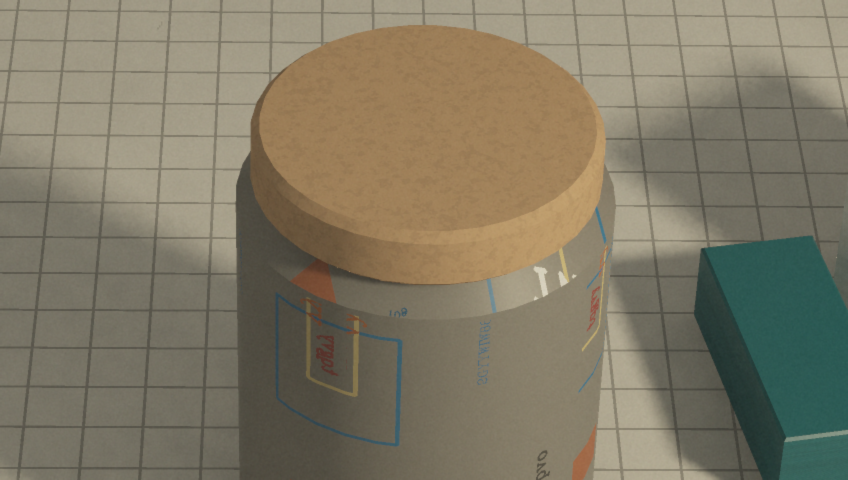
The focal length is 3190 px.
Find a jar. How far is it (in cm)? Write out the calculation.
Location: (422, 264)
Opposite edges: (236, 252), (611, 252)
Apparent size = 611 - 236 = 375 px
Real size ≈ 8.3 cm
Distance = focal length · real size / apparent size = 3190 · 8.3 / 375 = 70.6 cm
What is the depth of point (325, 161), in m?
0.687
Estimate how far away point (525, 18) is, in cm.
93.4
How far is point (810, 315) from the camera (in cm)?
79.8
